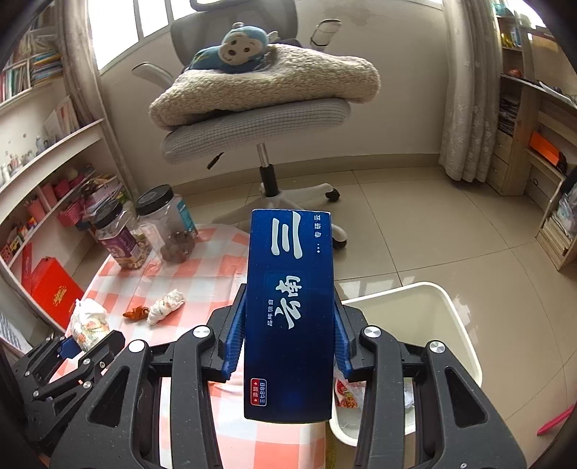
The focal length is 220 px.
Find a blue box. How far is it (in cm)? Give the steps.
Pixel: (289, 334)
Endpoints: (245, 315), (333, 317)
Apparent span = √((333 − 245)² + (317 − 315)²) = 88 px
Physical span ≈ 3.9 cm
Distance = focal length × physical span ÷ apparent span = 220 × 3.9 ÷ 88 = 9.8 cm
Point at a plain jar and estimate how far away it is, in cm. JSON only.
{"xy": [165, 219], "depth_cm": 40.0}
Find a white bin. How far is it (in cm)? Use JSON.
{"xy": [419, 313], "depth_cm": 33.6}
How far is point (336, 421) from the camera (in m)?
0.194
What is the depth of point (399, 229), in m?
0.803
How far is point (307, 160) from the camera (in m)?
1.219
